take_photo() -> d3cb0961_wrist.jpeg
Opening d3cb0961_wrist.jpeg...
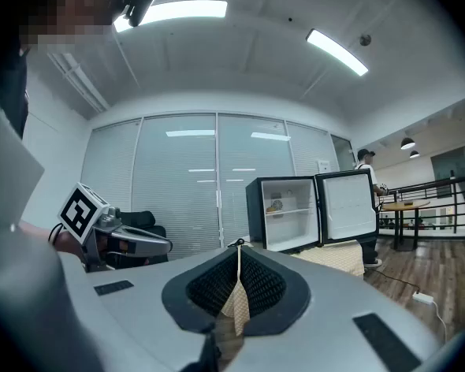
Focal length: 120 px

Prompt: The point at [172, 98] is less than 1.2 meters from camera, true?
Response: no

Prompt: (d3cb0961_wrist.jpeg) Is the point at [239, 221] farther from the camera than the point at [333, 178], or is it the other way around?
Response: the point at [239, 221]

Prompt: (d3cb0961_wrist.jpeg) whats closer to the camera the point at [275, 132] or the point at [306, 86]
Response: the point at [275, 132]

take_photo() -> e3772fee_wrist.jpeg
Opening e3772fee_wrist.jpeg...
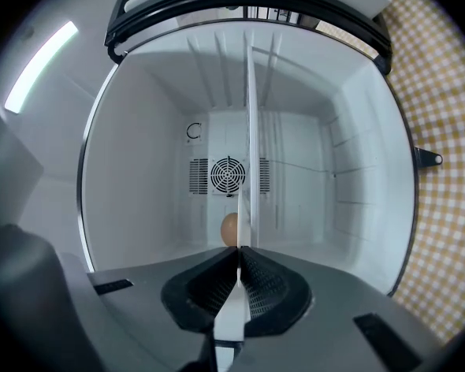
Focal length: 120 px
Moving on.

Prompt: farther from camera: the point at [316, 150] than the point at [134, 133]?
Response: yes

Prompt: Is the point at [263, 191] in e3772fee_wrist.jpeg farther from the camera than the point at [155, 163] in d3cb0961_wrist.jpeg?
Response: no

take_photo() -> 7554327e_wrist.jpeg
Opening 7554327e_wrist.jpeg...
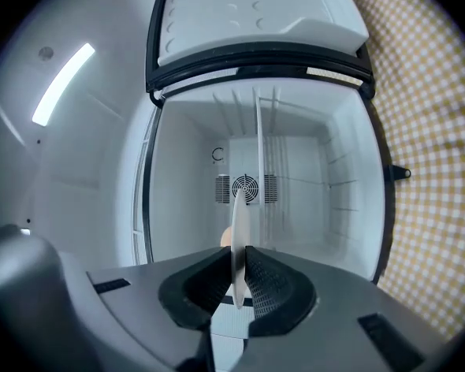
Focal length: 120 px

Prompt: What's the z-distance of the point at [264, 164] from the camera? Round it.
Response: 0.4 meters

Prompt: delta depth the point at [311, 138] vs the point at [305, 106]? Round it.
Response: 0.1 meters

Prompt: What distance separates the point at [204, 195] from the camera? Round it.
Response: 0.4 meters

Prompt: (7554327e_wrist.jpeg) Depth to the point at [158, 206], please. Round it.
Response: 0.2 meters

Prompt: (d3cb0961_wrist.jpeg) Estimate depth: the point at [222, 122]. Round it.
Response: 1.6 meters

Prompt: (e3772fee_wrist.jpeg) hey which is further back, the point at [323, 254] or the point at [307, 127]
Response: the point at [307, 127]

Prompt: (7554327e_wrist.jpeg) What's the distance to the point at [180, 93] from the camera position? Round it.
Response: 0.2 meters

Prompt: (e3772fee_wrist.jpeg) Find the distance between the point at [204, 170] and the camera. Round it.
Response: 0.3 meters

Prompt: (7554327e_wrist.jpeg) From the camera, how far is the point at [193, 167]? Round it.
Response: 0.3 meters

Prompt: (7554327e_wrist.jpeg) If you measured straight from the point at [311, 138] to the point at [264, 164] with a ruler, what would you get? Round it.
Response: 0.2 meters

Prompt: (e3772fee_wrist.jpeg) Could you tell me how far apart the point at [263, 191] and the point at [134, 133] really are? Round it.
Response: 0.3 meters

